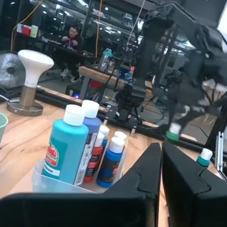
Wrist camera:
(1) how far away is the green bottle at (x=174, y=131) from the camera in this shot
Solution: From where the picture was taken, the green bottle at (x=174, y=131) is about 1.7ft away.
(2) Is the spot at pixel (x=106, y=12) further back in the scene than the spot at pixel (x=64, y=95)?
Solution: Yes
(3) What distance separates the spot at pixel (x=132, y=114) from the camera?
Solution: The spot at pixel (x=132, y=114) has a depth from the camera of 2.6ft.
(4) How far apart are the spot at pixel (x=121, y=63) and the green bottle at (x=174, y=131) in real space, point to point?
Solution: The straight-line distance between the spot at pixel (x=121, y=63) and the green bottle at (x=174, y=131) is 6.5ft.
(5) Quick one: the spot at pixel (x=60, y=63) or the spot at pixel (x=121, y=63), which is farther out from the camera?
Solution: Measured from the camera, the farther of the spot at pixel (x=121, y=63) and the spot at pixel (x=60, y=63) is the spot at pixel (x=60, y=63).
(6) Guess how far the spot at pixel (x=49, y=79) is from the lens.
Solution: In camera coordinates, the spot at pixel (x=49, y=79) has a depth of 12.9ft.
